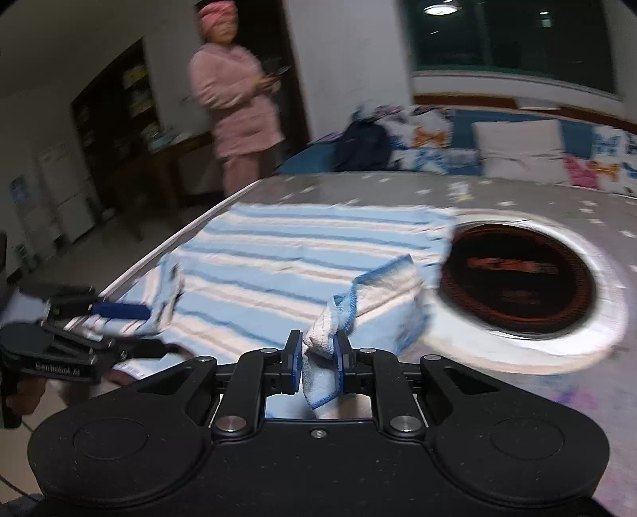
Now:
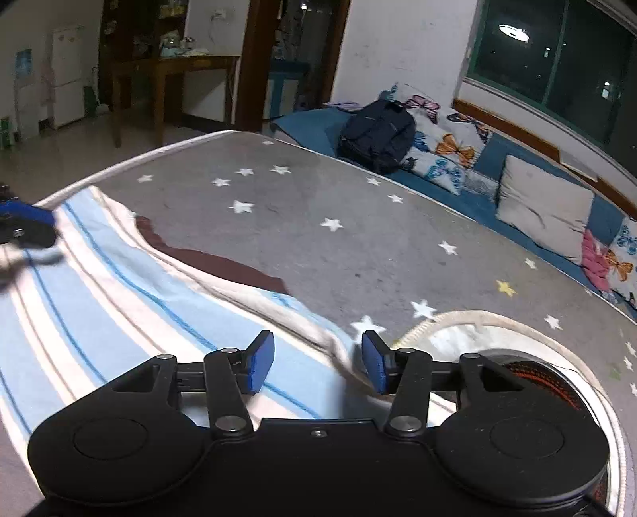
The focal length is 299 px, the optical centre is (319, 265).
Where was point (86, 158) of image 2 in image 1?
[115, 259]
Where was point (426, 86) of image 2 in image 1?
[384, 95]
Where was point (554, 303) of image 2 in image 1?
[507, 196]
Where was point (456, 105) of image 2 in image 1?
[417, 100]
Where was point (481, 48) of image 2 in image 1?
[419, 38]
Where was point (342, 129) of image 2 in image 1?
[333, 157]
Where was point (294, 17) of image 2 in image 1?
hidden
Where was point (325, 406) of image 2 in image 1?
[376, 258]
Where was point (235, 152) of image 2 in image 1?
[272, 191]
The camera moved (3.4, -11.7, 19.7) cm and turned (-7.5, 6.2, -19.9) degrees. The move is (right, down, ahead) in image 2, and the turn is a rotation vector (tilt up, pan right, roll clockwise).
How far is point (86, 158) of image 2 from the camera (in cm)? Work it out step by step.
Same point in image 1: (115, 259)
Lens distortion: too large to triangulate
Estimated depth ≈ 182.6 cm
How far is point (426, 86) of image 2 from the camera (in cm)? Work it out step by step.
Same point in image 1: (384, 95)
Lens distortion: too large to triangulate
Estimated depth ≈ 150.1 cm
